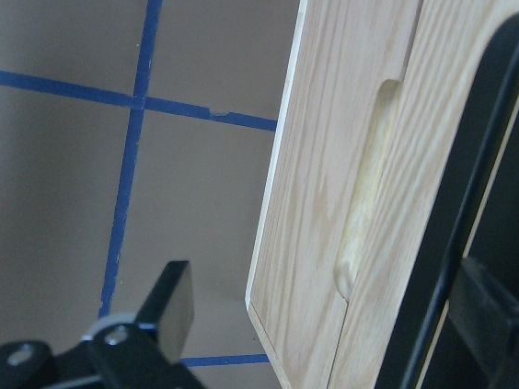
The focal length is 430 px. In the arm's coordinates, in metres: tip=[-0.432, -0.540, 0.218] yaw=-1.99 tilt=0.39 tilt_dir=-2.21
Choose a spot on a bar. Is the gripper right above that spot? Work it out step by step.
Bar: at (447, 223)
Spot straight below the gripper: (211, 145)
Offset right in the picture ≈ 0.025 m
Offset up in the picture ≈ 0.029 m, after correcting for the viewing angle (in raw pixels, the point is below the landing spot)
Picture right, in the arm's axes = (cos(yaw), sin(yaw)) = (cos(-1.99), sin(-1.99)) = (-0.407, -0.913)
Picture up, in the arm's axes = (-sin(yaw), cos(yaw)) = (0.913, -0.407)
Move = offset right × picture right + offset up × picture up = 0.025 × (-0.407, -0.913) + 0.029 × (0.913, -0.407) = (0.016, -0.035) m
New position = tip + move = (-0.432, -0.540) + (0.016, -0.035) = (-0.416, -0.575) m
Length of the move = √(0.016² + (-0.035)²) = 0.038 m
Lined up (within 0.02 m)? 0.038 ≥ 0.02, so no
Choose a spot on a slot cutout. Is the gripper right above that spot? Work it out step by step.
Slot cutout: at (364, 187)
Spot straight below the gripper: (211, 145)
Offset right in the picture ≈ 0.057 m
Offset up in the picture ≈ 0.003 m
Picture right, in the arm's axes = (cos(yaw), sin(yaw)) = (cos(-1.99), sin(-1.99)) = (-0.407, -0.913)
Picture up, in the arm's axes = (-sin(yaw), cos(yaw)) = (0.913, -0.407)
Move = offset right × picture right + offset up × picture up = 0.057 × (-0.407, -0.913) + 0.003 × (0.913, -0.407) = (-0.020, -0.053) m
New position = tip + move = (-0.432, -0.540) + (-0.020, -0.053) = (-0.452, -0.593) m
Length of the move = √((-0.020)² + (-0.053)²) = 0.057 m
Lined up (within 0.02 m)? 0.057 ≥ 0.02, so no
